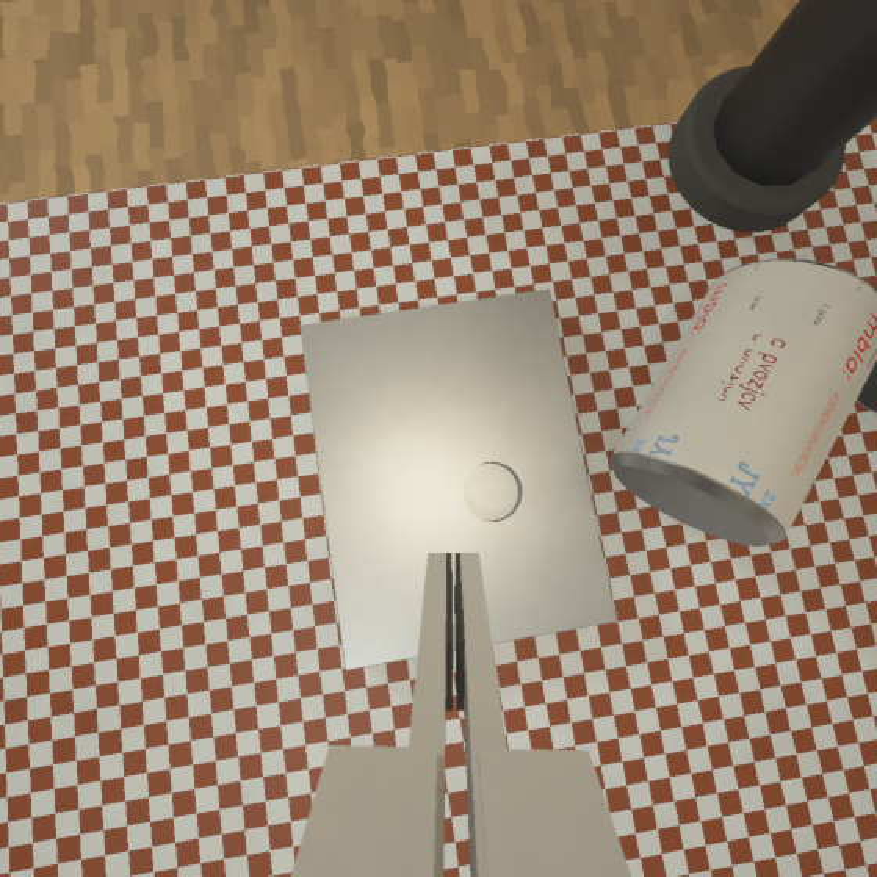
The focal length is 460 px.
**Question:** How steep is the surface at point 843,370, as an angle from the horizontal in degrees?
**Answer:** 18

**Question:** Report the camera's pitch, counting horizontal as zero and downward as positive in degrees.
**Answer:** 83

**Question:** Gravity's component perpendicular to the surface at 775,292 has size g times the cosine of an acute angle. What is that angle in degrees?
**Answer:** 39

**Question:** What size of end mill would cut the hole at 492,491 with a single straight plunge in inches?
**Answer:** 1.1

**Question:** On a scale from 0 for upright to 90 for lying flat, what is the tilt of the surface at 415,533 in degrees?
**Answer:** 90

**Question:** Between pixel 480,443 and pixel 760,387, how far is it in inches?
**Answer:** 4.6

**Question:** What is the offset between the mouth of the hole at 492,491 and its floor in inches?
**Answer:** 0.4

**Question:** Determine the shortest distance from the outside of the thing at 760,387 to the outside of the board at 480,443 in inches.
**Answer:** 0.5

